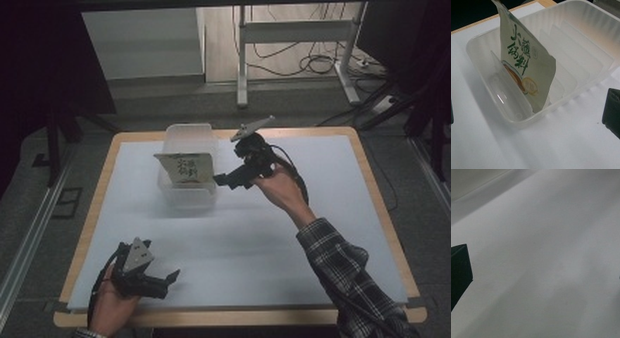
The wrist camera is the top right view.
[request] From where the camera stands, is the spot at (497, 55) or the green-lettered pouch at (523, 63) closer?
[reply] Pretty sure it's the green-lettered pouch at (523, 63).
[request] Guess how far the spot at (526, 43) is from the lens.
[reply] Roughly 18.3 centimetres.
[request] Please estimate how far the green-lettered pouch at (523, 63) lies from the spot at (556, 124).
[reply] roughly 11.6 centimetres
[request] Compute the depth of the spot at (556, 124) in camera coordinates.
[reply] Estimated at 25.2 centimetres.
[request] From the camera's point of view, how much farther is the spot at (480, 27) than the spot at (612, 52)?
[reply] By about 10.3 centimetres.
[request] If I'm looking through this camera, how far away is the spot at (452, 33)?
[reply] The spot at (452, 33) sits about 39.2 centimetres away.
